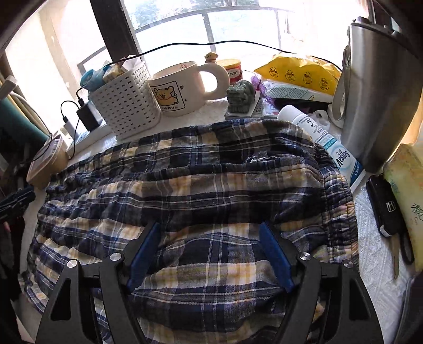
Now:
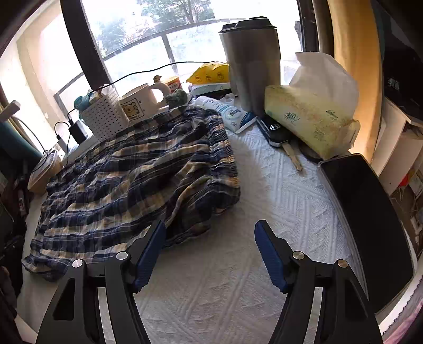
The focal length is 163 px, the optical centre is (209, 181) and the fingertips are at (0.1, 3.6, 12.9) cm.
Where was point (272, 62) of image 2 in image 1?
[409, 108]
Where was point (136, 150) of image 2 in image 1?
[169, 190]
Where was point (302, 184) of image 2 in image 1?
[391, 294]
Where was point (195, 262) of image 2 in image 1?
out of view
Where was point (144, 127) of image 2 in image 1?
[192, 140]
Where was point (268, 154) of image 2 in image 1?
[376, 248]
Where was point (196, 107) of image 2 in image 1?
[299, 133]
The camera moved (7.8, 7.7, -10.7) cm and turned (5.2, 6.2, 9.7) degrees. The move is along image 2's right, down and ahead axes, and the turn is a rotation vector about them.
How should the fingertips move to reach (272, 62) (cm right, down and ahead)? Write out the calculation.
Same point in image 1: (409, 108)
Lens distortion: too large to triangulate
Depth ≈ 17.4 cm
Right of the camera ≈ 9.0 cm
Down from the camera ≈ -17.0 cm
From the fingertips = (right, down, depth) − fingertips = (9.0, -17.0, 17.4) − (0.1, 3.6, 12.9) = (8.9, -20.6, 4.5) cm
Between the fingers? no
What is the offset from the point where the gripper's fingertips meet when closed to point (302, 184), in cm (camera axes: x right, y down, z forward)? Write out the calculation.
Same point in image 1: (391, 294)
Lens distortion: too large to triangulate
Depth ≈ 15.8 cm
Right of the camera ≈ 10.1 cm
Down from the camera ≈ 0.3 cm
From the fingertips = (right, down, depth) − fingertips = (10.1, 0.3, 15.8) − (0.1, 3.6, 12.9) = (10.0, -3.3, 2.9) cm
Between the fingers? no
